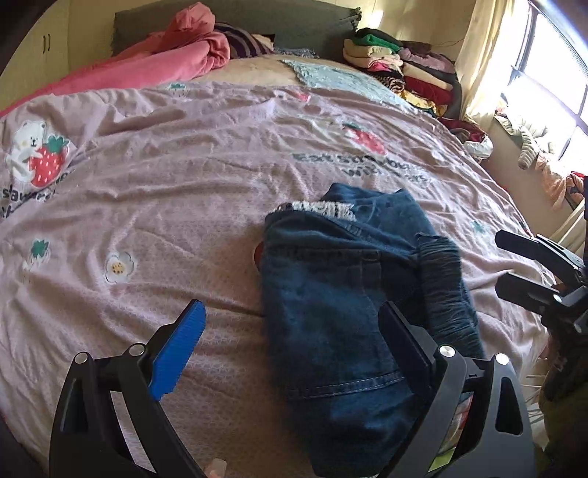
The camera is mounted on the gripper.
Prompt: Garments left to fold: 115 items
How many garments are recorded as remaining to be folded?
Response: 115 items

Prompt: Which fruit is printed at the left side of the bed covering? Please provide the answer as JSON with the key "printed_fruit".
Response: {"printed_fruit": "strawberry"}

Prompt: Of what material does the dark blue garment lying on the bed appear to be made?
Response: Denim fabric

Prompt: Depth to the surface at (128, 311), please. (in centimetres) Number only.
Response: 12.1

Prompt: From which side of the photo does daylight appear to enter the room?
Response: Daylight appears to enter through the window on the right side.

